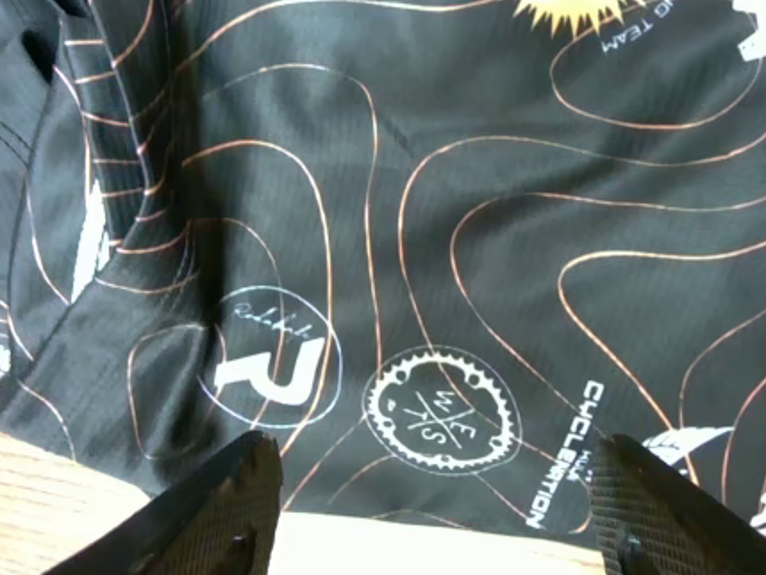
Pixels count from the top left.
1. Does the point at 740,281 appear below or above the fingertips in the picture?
above
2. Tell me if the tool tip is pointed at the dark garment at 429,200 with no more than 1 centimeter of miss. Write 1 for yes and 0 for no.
0
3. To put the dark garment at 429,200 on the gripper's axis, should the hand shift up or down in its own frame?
up
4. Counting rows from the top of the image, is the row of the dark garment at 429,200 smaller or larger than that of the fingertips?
smaller
